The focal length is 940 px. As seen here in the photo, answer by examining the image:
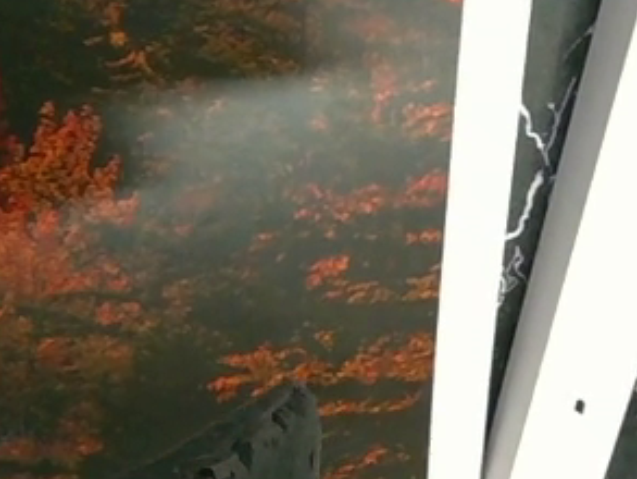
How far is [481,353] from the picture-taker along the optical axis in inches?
9.50

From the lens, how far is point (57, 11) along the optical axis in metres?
0.175

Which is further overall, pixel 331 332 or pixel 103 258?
pixel 331 332

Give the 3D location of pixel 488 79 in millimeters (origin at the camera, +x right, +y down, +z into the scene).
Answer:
(37, -35, 206)

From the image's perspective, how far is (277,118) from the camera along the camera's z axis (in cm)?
19.6

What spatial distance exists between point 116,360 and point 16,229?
0.117ft

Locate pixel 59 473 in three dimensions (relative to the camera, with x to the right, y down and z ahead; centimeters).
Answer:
(-5.4, 5.1, 21.7)

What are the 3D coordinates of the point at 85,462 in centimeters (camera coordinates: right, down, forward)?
(-4.9, 4.9, 21.8)

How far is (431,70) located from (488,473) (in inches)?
4.75

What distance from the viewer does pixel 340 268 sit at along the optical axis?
21.7cm

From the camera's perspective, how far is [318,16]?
19.0 cm

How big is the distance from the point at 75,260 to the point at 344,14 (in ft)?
0.232

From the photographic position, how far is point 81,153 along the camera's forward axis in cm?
18.7

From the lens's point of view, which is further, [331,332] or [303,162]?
[331,332]

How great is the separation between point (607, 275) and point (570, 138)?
0.041m

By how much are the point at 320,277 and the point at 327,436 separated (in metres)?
0.045

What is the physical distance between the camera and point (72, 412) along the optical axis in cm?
21.2

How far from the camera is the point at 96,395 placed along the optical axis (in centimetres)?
21.2

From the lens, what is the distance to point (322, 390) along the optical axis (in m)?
0.231

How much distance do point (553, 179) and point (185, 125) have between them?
89 mm
